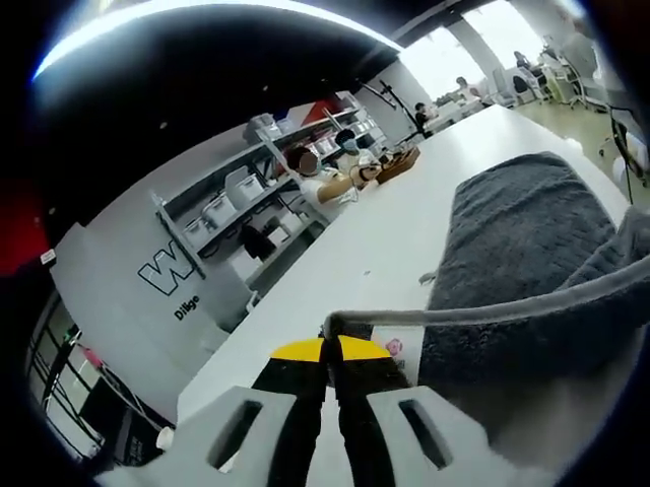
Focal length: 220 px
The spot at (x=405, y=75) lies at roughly 4.110 metres from the camera.
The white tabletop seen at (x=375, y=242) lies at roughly 0.617 metres from the camera.
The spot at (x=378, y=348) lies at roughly 0.089 metres from the camera.
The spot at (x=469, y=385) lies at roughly 0.146 metres from the camera.
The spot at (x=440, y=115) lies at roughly 2.633 metres from the camera.
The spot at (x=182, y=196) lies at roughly 1.730 metres from the camera.
